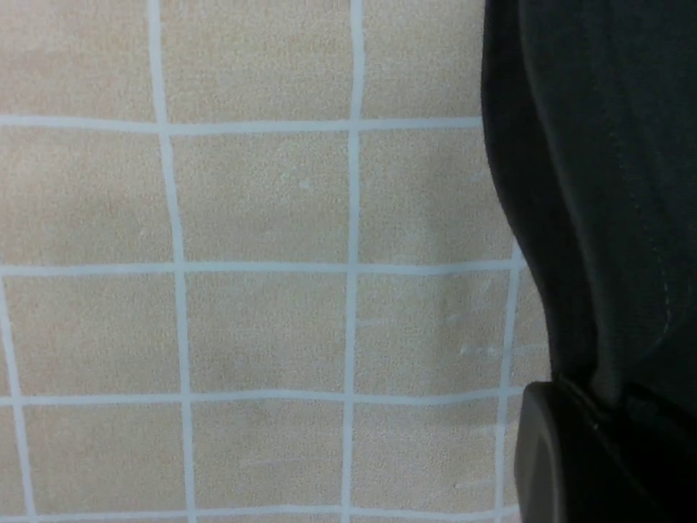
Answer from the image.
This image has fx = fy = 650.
Find the depth of the spot at pixel 119,449. (in centimeters) Answer in a sentence. Answer: The distance from the camera to the spot at pixel 119,449 is 19.3 cm.
Find the depth of the spot at pixel 135,184. (in centimeters) Answer in a sentence. Answer: The distance from the camera to the spot at pixel 135,184 is 17.0 cm.
Find the depth of the spot at pixel 412,196. (in centimeters) Answer in a sentence. Answer: The distance from the camera to the spot at pixel 412,196 is 18.0 cm.
Find the depth of the spot at pixel 80,184. (in centimeters) Answer in a sentence. Answer: The distance from the camera to the spot at pixel 80,184 is 16.9 cm.
Find the depth of the spot at pixel 30,277. (in centimeters) Answer in a sentence. Answer: The distance from the camera to the spot at pixel 30,277 is 17.5 cm.
Find the depth of the spot at pixel 575,40. (in centimeters) Answer in a sentence. Answer: The distance from the camera to the spot at pixel 575,40 is 16.1 cm.
Can you tell how far the spot at pixel 41,418 is from the camera, in centimeters? Answer in a sentence. Answer: In this image, the depth of the spot at pixel 41,418 is roughly 18.7 cm.
